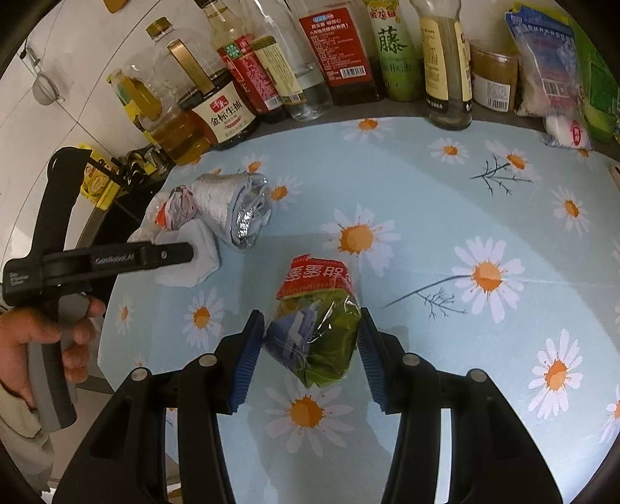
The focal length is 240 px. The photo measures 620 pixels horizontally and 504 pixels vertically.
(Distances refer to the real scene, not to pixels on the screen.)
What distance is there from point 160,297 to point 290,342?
0.737 ft

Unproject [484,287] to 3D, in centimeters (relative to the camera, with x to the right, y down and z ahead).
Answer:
(12.0, 2.1, 12.8)

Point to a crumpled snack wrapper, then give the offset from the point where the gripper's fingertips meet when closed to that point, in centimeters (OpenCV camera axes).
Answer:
[316,325], offset (0.3, -0.6, -2.5)

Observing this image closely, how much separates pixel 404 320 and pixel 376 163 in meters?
0.15

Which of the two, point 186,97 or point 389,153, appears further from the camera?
point 186,97

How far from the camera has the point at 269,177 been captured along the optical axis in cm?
26.1

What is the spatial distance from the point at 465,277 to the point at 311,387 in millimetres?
131

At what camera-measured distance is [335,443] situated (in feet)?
0.40

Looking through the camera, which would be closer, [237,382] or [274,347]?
[237,382]

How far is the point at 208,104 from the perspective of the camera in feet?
0.87

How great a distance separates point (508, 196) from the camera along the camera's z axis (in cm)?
14.3

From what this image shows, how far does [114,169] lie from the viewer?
20.53 inches

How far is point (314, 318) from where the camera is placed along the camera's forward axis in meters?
0.11

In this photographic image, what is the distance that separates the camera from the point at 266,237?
0.725 ft

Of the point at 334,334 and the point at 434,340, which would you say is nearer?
the point at 334,334

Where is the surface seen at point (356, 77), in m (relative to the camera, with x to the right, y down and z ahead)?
(0.062, -0.225, 0.231)

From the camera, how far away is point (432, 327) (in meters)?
0.13

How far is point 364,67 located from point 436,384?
1.030 ft
